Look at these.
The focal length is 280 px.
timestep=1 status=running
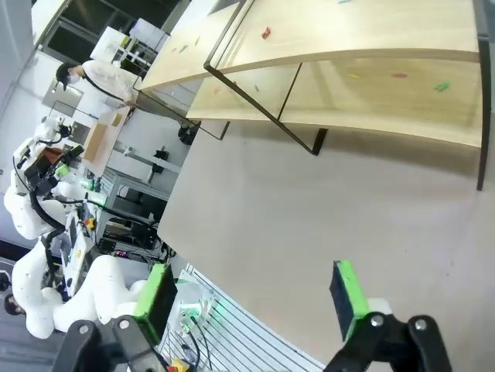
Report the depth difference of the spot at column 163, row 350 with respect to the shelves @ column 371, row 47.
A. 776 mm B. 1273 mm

A

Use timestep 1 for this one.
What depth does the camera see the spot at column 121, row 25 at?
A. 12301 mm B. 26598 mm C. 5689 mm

C

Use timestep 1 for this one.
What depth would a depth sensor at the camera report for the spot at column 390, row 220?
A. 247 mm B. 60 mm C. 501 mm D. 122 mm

C

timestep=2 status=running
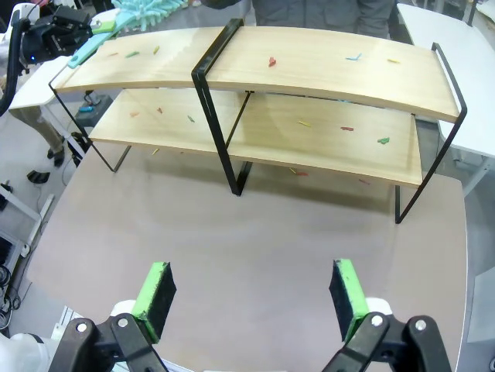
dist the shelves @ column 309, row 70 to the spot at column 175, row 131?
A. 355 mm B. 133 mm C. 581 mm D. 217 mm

A

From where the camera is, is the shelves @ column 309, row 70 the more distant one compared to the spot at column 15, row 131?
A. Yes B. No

B

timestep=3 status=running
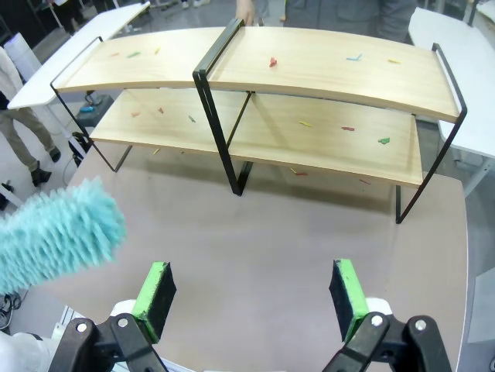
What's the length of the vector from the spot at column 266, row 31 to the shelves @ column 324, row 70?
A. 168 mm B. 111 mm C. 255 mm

A

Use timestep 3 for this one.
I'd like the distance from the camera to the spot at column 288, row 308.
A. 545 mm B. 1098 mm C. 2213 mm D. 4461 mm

A

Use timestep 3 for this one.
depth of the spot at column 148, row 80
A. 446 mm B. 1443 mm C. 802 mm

A

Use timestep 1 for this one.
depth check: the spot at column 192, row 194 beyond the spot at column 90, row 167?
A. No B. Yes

A

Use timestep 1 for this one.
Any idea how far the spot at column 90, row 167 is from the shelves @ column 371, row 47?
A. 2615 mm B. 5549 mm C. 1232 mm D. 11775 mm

A

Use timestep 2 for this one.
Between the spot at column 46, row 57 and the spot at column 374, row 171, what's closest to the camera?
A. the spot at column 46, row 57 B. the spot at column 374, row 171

A

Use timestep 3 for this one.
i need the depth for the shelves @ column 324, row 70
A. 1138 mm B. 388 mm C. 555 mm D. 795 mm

B

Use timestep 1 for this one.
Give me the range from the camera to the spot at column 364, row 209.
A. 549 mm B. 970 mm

A

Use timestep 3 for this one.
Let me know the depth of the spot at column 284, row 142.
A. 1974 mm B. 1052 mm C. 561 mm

C

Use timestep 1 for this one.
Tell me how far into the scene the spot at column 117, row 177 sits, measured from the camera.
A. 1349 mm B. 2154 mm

B

